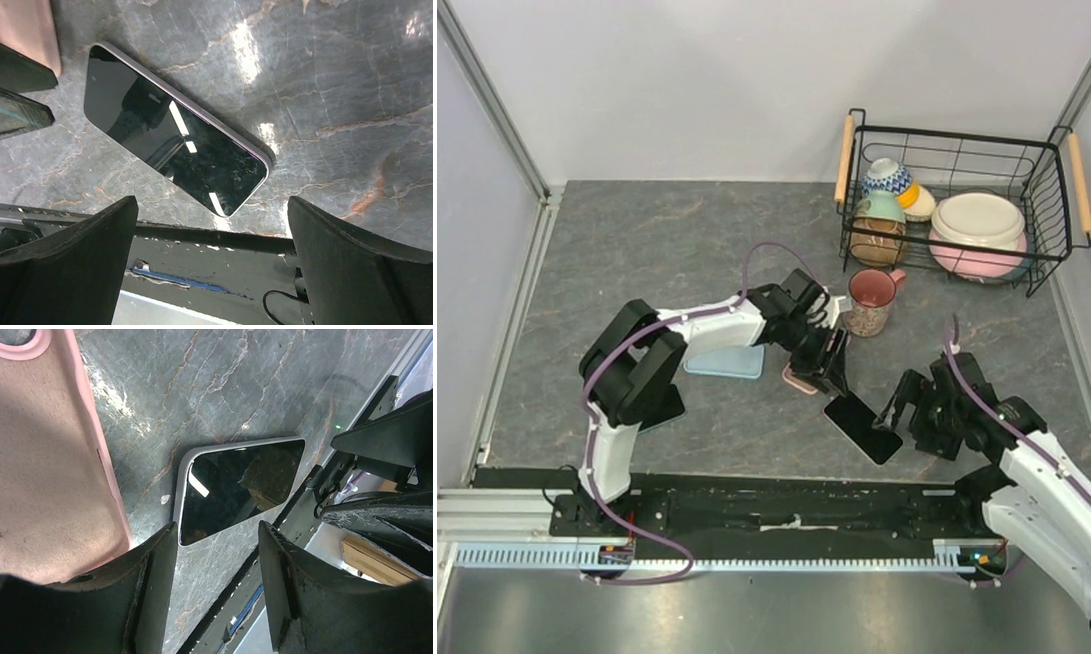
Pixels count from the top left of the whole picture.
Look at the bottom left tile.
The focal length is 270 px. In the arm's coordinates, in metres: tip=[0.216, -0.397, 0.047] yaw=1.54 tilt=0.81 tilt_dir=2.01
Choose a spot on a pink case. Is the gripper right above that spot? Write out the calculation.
Pink case: pixel (55, 464)
Going straight down, the gripper lands at: (185, 504)
Error right in the image ≈ -0.060 m
Error up in the image ≈ 0.046 m
Image right, in the arm's axes = (cos(yaw), sin(yaw)) = (cos(1.54), sin(1.54)) = (0.031, 1.000)
Image up, in the arm's axes = (-sin(yaw), cos(yaw)) = (-1.000, 0.031)
Move = error right · image right + error up · image up = -0.060 · (0.031, 1.000) + 0.046 · (-1.000, 0.031) = (-0.048, -0.059) m
Target = tip + move = (0.216, -0.397) + (-0.048, -0.059) = (0.168, -0.456) m
Length of the move = √((-0.048)² + (-0.059)²) = 0.076 m
Lined up (within 0.02 m)? 0.076 ≥ 0.02, so no
